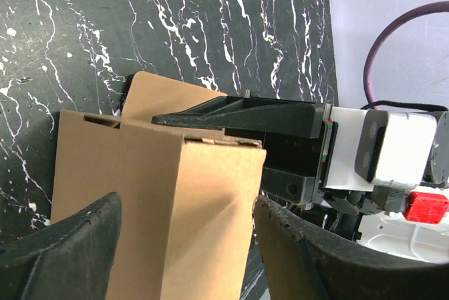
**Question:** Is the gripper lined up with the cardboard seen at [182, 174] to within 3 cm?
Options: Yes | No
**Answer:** Yes

